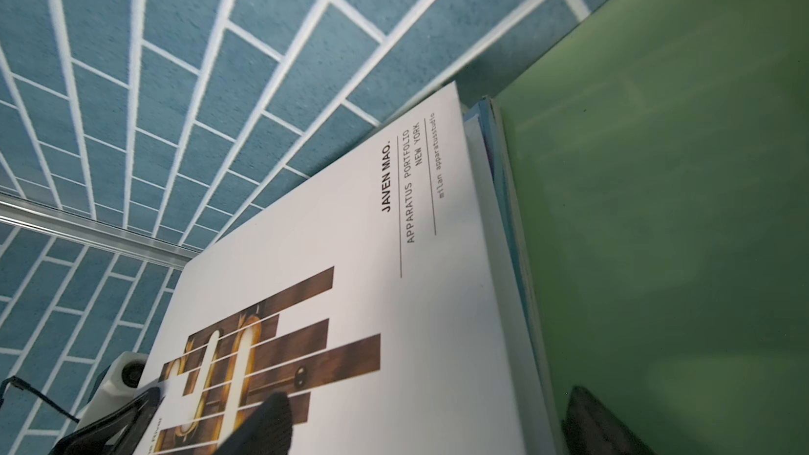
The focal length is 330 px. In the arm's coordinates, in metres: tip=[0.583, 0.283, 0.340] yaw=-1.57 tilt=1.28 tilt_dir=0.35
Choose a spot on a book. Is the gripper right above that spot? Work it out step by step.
Book: pixel (361, 302)
Going straight down, the gripper lands at: (455, 409)
Gap right in the picture ≈ -0.045 m
Gap up in the picture ≈ 0.043 m
Picture right, in the arm's axes = (cos(yaw), sin(yaw)) = (cos(-1.57), sin(-1.57)) = (0.001, -1.000)
Picture up, in the arm's axes = (-sin(yaw), cos(yaw)) = (1.000, 0.001)
Move = gap right × picture right + gap up × picture up = -0.045 × (0.001, -1.000) + 0.043 × (1.000, 0.001) = (0.043, 0.045) m
New position = tip + move = (0.583, 0.283) + (0.043, 0.045) = (0.626, 0.328) m
Distance to move = √(0.043² + 0.045²) = 0.062 m
Lined up (within 0.02 m)? 0.062 ≥ 0.02, so no
